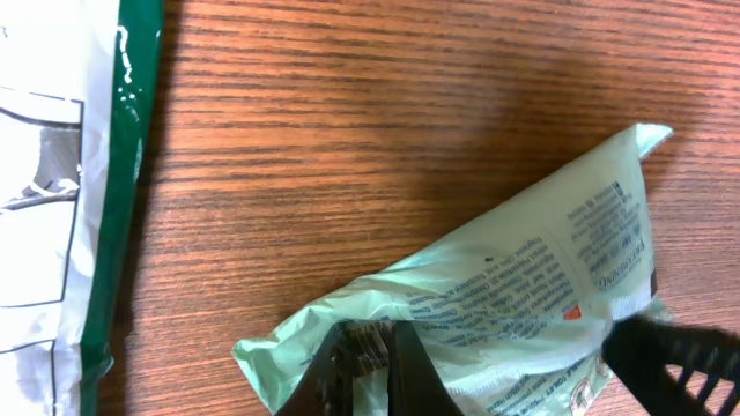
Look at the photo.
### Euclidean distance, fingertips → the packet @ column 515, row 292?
1.6 in

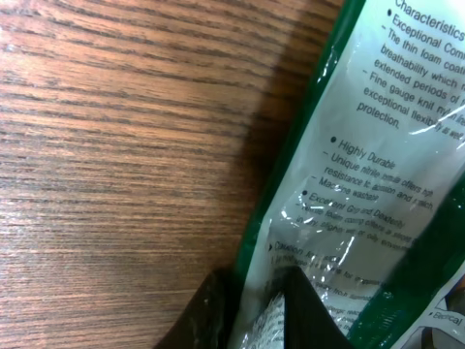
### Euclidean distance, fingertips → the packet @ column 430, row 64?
3.1 in

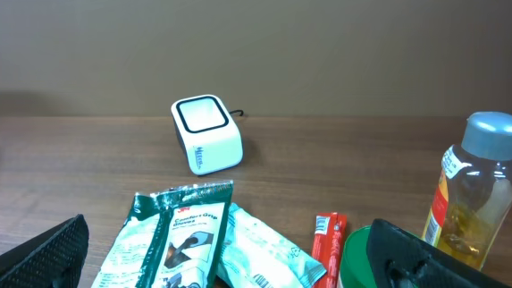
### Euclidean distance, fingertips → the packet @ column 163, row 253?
8.8 in

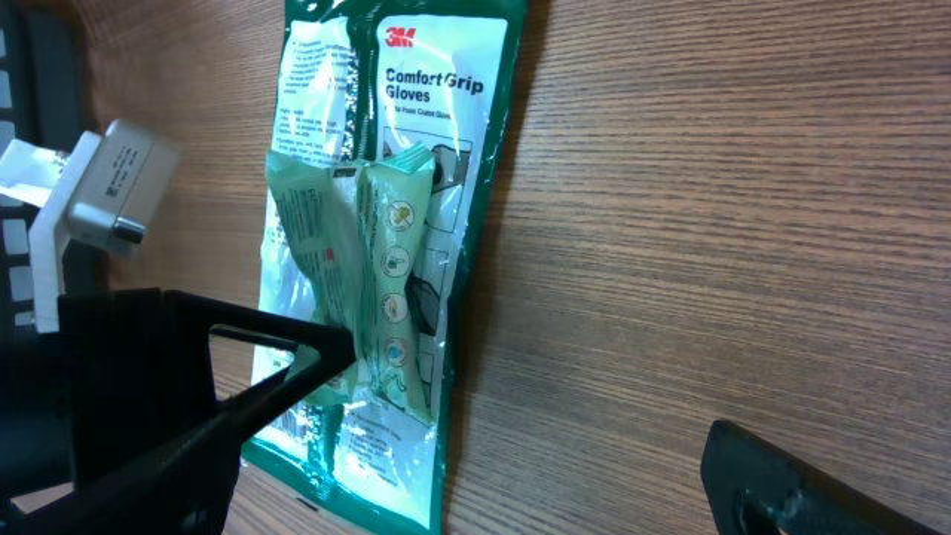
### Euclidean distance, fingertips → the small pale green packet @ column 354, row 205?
5.2 in

